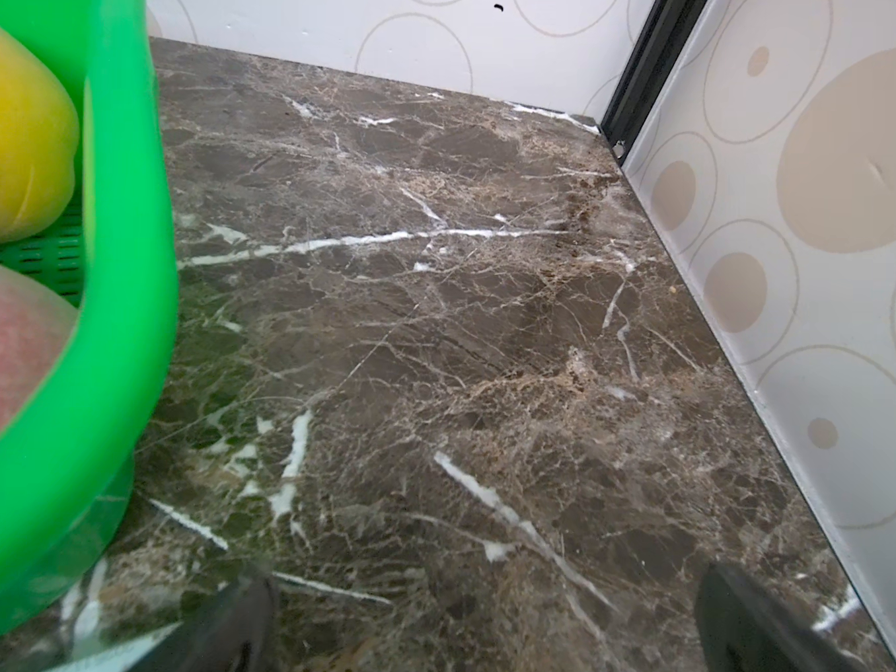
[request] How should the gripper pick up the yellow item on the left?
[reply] Reach in from above the rim and close gently around its sides so it isn't squeezed too hard.
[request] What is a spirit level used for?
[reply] It shows whether a surface is level or upright by the position of a bubble in a liquid-filled tube.
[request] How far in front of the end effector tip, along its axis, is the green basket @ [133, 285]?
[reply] 1.4 centimetres
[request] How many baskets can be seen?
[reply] Just one.
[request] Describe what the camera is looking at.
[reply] The view is mostly a dark brown marble-patterned surface with white veins, set against pale walls decorated with circles. At the left edge is part of a bright green plastic container holding a yellow item and a pinkish one. Blurry dark shapes, likely the gripper's fingers, show along the bottom.
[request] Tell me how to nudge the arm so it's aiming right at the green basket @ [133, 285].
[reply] left by 6.7 centimetres, up by 5.9 centimetres
